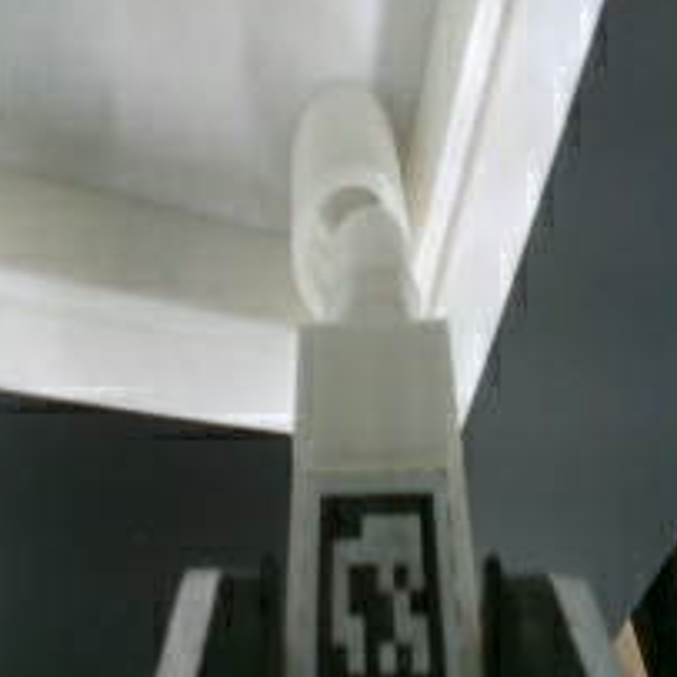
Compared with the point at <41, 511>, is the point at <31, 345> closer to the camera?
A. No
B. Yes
B
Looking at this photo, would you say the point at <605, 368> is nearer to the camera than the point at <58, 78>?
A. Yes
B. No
B
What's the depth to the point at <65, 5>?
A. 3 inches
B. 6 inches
B
